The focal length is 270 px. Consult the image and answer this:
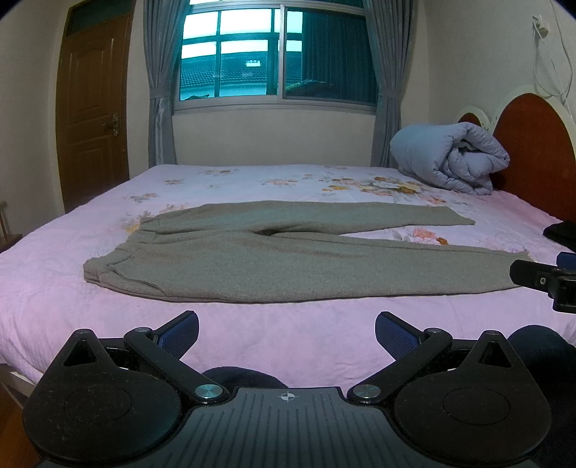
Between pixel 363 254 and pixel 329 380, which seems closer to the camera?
pixel 329 380

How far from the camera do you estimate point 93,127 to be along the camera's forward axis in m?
1.64

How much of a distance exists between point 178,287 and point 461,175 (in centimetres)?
125.9

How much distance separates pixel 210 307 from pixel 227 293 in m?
0.03

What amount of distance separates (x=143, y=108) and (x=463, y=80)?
92.61 inches

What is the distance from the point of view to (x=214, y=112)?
1.77 m

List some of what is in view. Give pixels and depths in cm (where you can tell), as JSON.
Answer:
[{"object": "bed", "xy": [54, 288]}, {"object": "grey pants", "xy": [252, 266], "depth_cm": 39.9}, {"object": "rolled blue-grey duvet", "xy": [450, 162], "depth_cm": 102.2}, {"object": "headboard", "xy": [533, 151]}]

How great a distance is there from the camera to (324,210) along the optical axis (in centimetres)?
64.0

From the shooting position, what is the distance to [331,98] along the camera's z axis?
73.62 inches

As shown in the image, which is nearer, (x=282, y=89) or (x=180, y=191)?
(x=180, y=191)

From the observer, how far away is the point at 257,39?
1636 millimetres

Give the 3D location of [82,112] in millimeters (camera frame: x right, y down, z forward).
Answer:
(-1753, -1184, 1559)

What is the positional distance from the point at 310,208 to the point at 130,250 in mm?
410

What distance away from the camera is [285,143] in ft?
6.22

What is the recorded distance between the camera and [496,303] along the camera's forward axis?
32.4 centimetres

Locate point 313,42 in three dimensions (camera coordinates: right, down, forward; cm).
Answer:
(20.2, -166.1, 166.7)

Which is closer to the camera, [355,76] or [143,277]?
[143,277]

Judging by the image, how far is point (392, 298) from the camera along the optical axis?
339mm
